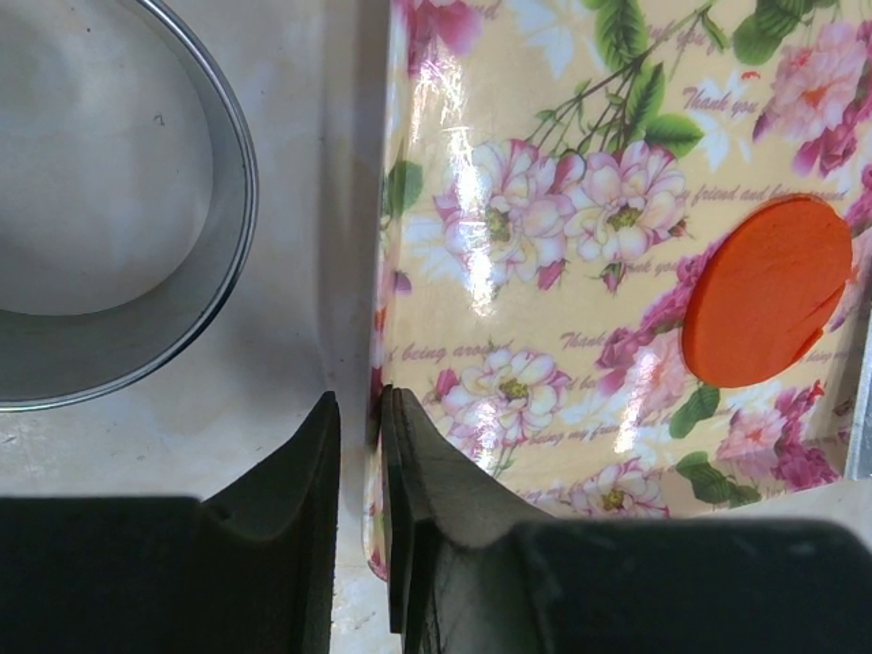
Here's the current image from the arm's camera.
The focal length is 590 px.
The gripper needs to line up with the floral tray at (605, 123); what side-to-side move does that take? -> 5.8 cm right
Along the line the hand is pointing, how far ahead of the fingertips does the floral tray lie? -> About 5.0 cm
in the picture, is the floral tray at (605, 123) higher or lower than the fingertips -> Higher
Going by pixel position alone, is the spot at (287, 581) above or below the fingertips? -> Below
